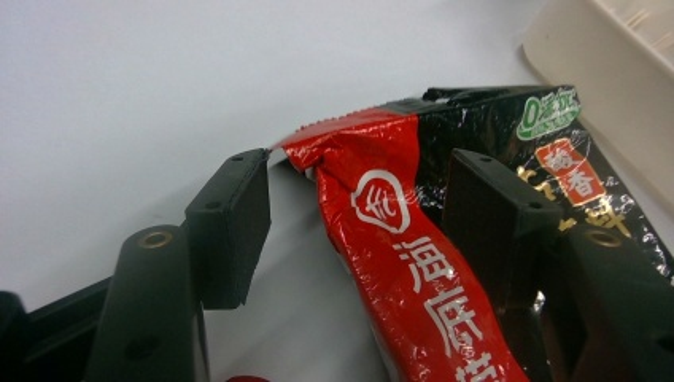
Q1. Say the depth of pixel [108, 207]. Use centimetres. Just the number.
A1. 11.8

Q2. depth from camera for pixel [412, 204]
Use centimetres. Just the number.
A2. 12.7

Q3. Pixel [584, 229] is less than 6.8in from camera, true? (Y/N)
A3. Y

